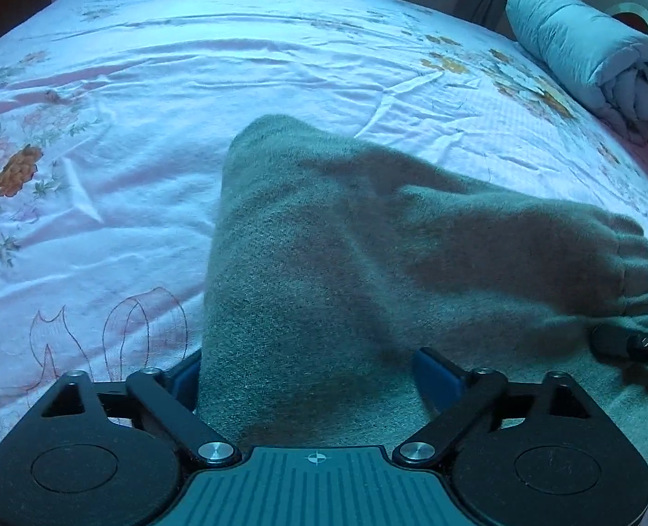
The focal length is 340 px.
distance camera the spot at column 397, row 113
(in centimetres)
Somewhere near 31.3 cm.
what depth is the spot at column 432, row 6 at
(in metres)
It's 1.220 m away.
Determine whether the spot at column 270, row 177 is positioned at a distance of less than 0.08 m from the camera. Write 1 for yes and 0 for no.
0
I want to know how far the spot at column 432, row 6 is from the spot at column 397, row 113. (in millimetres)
approx 1462 mm
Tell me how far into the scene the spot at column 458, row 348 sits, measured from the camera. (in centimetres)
It's 14.3 cm away.
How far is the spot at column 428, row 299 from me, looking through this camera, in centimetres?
Estimated at 15.1 cm.
